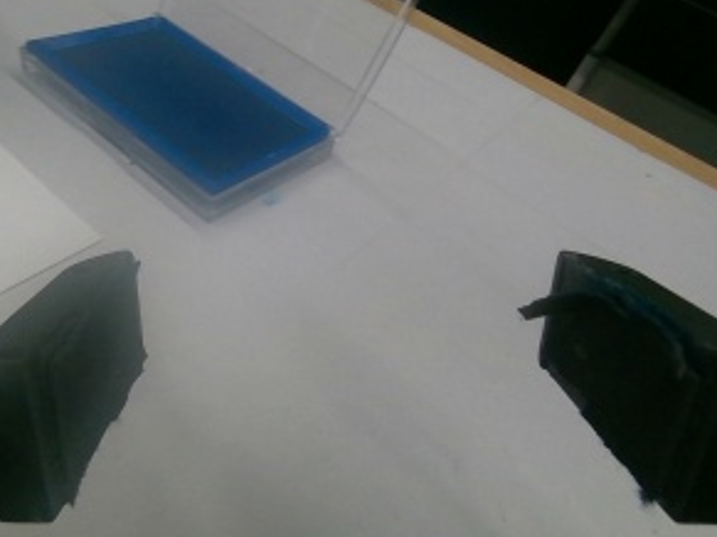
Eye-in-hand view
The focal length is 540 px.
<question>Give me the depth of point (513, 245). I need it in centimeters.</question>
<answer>27.7 cm</answer>
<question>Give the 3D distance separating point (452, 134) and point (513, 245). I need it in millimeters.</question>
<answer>97 mm</answer>
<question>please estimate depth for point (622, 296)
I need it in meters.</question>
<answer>0.084 m</answer>
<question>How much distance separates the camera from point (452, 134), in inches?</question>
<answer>13.4 in</answer>
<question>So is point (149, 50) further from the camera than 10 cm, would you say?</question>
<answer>Yes</answer>
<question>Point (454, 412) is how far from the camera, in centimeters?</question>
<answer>19.5 cm</answer>
